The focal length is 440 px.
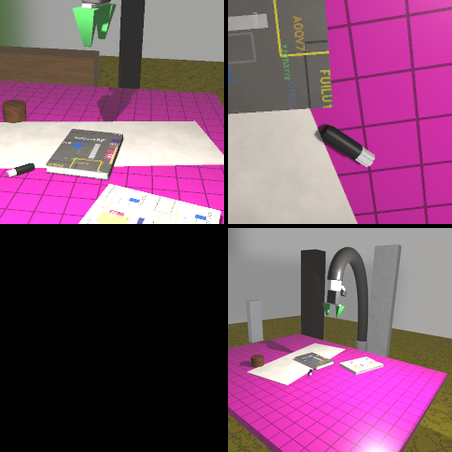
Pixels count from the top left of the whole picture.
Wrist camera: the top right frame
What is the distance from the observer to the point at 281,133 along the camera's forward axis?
0.40m

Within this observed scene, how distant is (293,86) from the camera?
364 mm

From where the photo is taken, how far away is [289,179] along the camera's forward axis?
16.72 inches

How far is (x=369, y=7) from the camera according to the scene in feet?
1.17

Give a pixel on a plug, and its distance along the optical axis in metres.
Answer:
[347,145], 0.397 metres

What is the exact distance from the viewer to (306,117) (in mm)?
396
